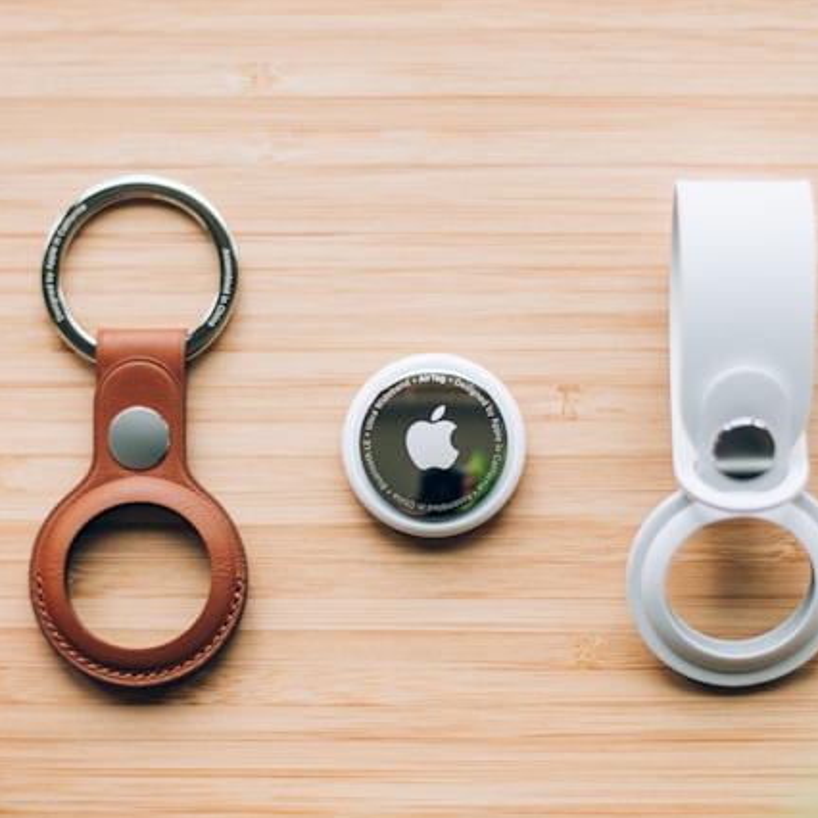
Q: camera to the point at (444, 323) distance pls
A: Around 377 millimetres.
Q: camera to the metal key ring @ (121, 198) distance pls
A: Around 377 millimetres.
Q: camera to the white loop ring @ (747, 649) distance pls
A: Around 367 millimetres.
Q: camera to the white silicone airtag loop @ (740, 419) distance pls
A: Around 355 millimetres.
